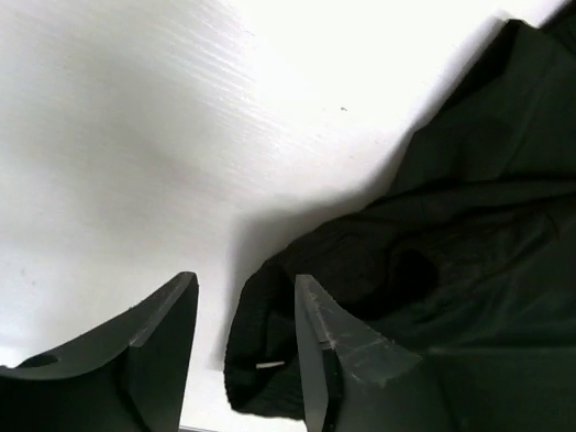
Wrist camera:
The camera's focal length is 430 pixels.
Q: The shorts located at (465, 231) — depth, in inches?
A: roughly 10.4 in
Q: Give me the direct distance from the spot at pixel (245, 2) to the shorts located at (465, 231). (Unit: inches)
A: roughly 7.0 in
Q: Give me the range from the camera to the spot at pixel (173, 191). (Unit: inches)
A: roughly 8.9 in
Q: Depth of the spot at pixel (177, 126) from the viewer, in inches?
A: roughly 8.1 in
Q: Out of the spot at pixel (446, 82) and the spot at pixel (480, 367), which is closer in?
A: the spot at pixel (480, 367)
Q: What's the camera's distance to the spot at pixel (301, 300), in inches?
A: roughly 4.6 in
